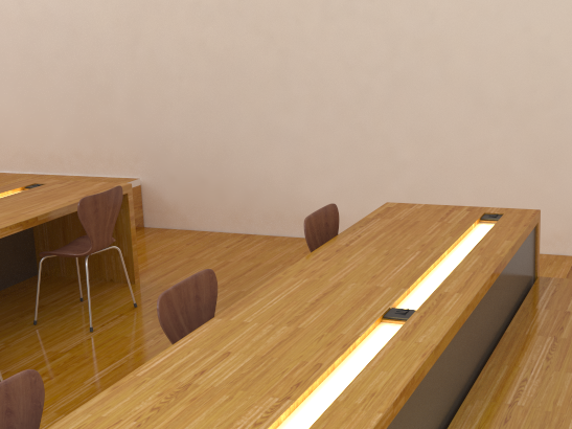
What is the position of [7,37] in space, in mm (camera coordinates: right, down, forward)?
(-2136, -1361, 7155)

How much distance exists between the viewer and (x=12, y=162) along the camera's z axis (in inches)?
292

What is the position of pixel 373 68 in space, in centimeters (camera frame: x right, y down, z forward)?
(57, -95, 601)

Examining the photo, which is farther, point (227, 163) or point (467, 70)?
point (227, 163)

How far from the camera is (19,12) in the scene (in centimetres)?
706

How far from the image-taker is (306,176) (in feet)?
20.9

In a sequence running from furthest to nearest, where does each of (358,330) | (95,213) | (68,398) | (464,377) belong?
(95,213)
(68,398)
(464,377)
(358,330)

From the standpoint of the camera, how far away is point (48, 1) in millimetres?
6929

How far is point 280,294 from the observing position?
3258mm

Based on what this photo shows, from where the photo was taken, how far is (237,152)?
6.55 m

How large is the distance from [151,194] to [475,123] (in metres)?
2.50

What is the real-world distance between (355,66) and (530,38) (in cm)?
114

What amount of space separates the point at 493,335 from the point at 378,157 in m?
2.74

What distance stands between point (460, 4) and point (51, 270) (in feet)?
9.91

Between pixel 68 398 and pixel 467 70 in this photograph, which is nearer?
pixel 68 398

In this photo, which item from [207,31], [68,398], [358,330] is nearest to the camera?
[358,330]

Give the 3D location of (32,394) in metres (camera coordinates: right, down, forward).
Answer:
(-0.66, 0.47, 2.44)

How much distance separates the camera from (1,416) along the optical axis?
7.68 ft

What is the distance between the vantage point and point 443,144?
5.93 metres

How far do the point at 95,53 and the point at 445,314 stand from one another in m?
4.59

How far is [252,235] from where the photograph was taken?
6596mm

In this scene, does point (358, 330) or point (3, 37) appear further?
point (3, 37)

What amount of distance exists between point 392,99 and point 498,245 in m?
2.41
